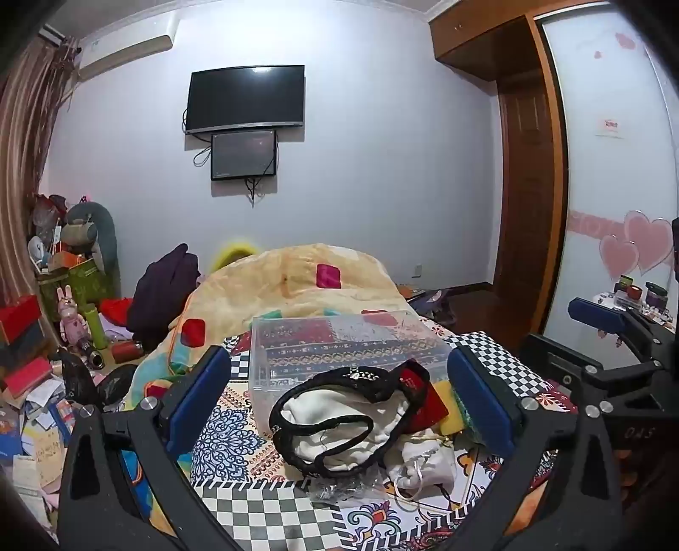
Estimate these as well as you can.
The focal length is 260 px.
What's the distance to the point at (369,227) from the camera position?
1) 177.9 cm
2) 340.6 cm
1) 177.9 cm
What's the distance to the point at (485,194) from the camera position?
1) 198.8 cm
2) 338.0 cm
1) 198.8 cm
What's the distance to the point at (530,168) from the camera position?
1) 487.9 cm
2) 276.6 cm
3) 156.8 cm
3) 156.8 cm
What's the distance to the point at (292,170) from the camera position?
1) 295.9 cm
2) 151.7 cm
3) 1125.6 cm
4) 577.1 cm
2) 151.7 cm
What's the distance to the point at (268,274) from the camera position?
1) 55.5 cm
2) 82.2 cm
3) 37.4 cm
2) 82.2 cm
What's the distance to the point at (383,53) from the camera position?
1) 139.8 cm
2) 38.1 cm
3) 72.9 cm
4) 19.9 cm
1) 139.8 cm
